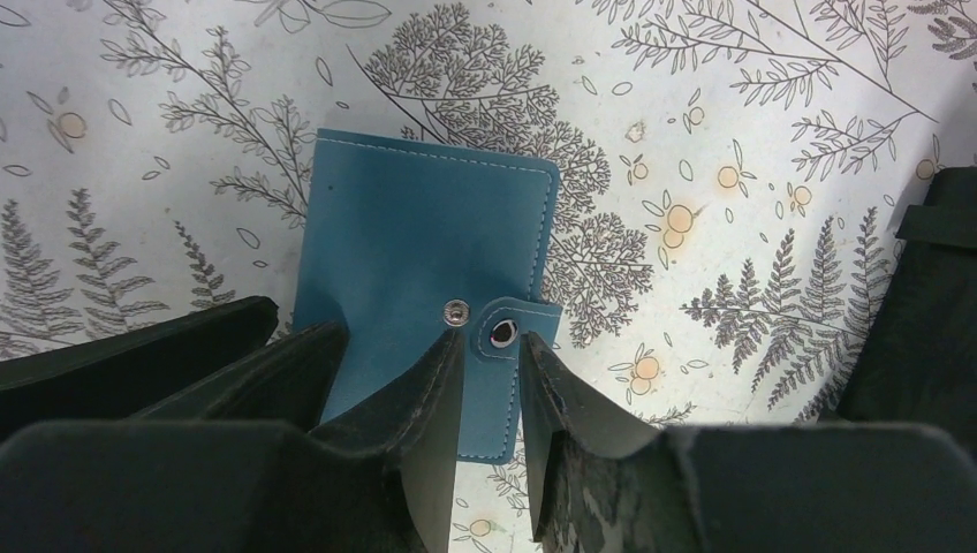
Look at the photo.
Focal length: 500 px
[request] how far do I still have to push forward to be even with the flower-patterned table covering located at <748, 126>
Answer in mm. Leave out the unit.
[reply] 81
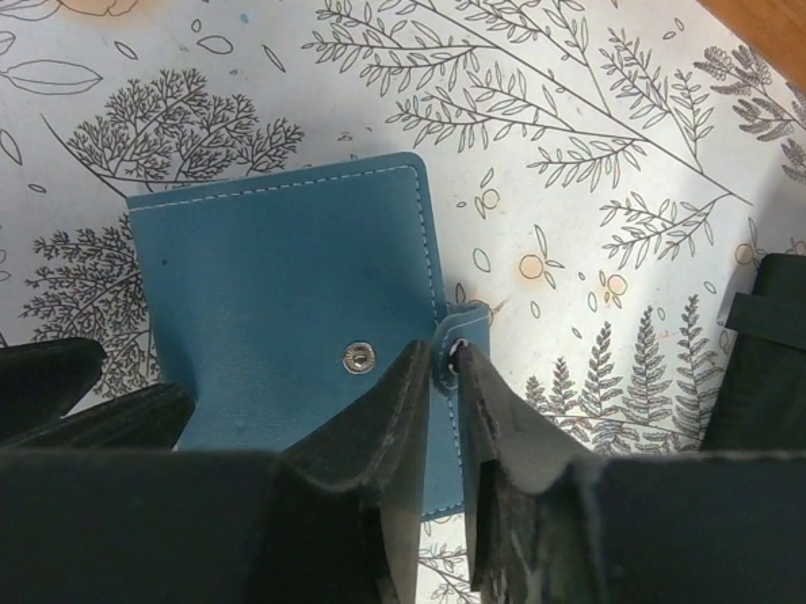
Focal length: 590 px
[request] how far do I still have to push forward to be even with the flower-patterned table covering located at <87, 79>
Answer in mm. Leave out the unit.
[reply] 53
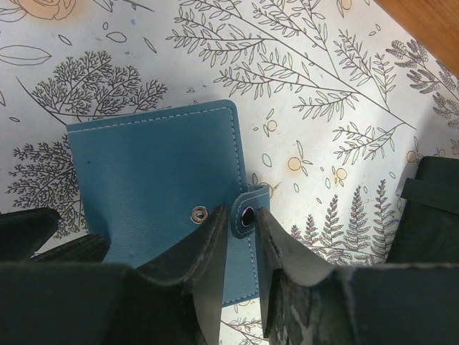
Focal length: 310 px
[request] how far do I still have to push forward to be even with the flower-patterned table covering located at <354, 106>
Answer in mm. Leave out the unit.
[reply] 72
